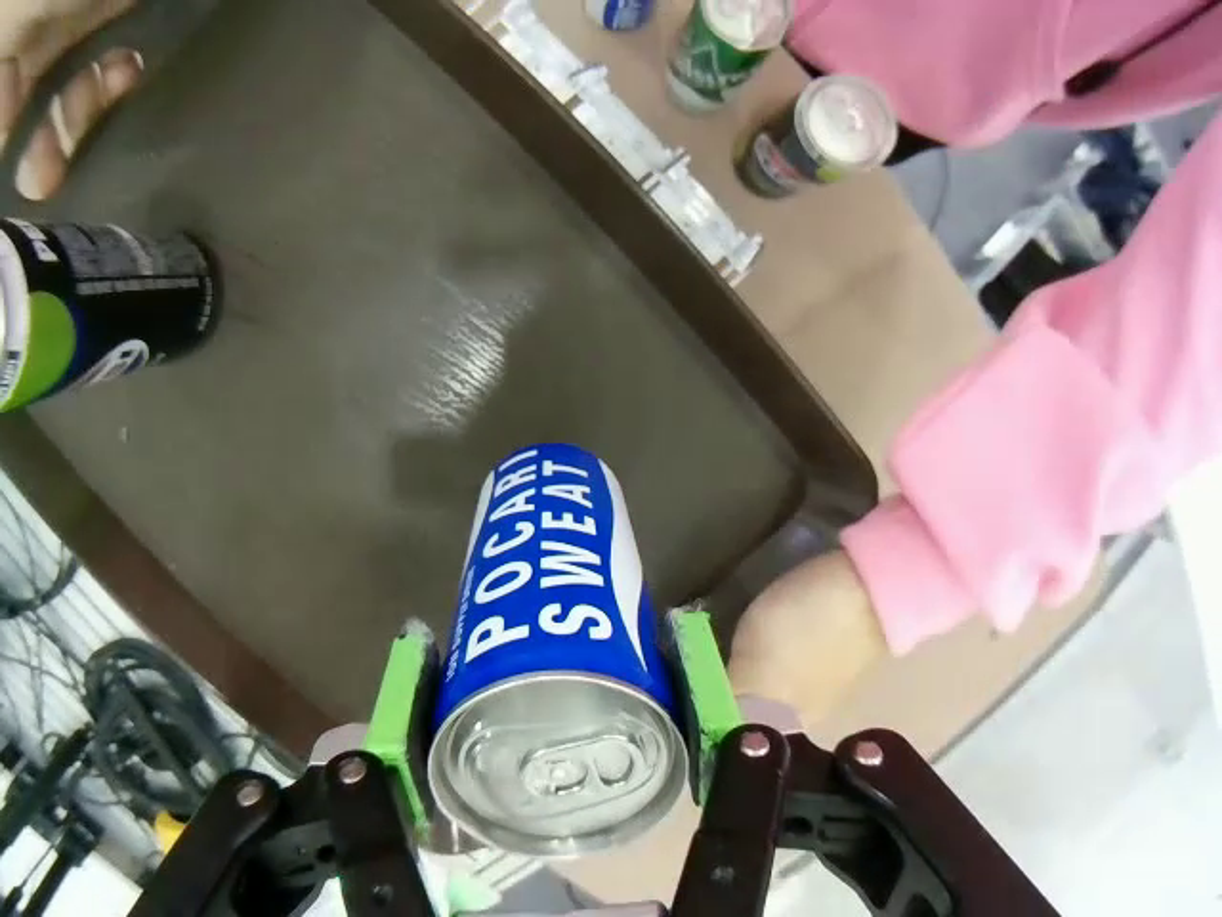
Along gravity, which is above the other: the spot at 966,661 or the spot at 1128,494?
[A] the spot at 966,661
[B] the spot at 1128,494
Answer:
[B]
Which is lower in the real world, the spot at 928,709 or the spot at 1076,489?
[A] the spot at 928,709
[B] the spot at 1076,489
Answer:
[A]
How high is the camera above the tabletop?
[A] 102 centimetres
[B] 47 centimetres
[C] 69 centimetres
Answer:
[B]
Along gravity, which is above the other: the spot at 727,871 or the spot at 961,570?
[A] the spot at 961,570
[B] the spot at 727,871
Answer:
[B]
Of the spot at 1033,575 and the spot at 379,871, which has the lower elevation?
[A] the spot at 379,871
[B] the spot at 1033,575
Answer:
[B]
